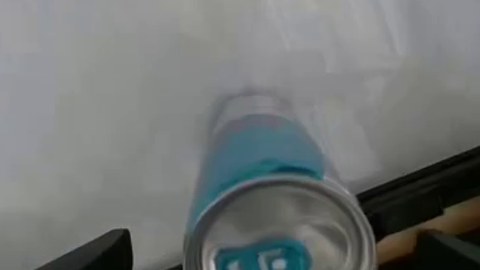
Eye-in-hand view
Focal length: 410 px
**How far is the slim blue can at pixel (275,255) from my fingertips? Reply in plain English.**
The distance separating the slim blue can at pixel (275,255) from the fingertips is 0.2 centimeters.

